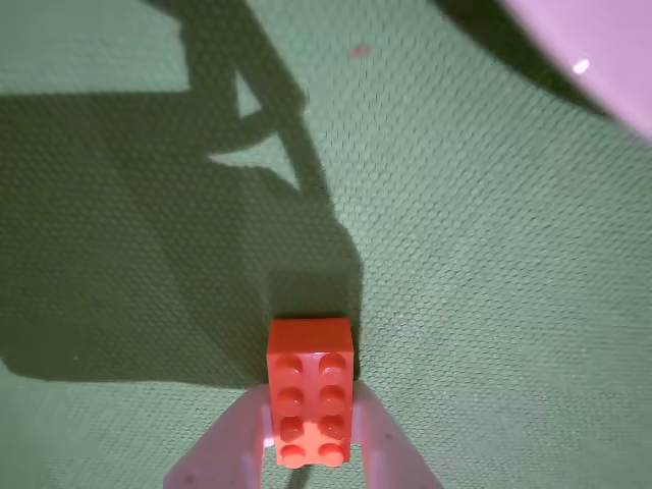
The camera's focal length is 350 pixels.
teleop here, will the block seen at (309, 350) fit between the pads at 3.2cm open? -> Yes.
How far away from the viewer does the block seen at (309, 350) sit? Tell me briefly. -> Seen from the camera, the block seen at (309, 350) lies at a depth of 6.6cm.
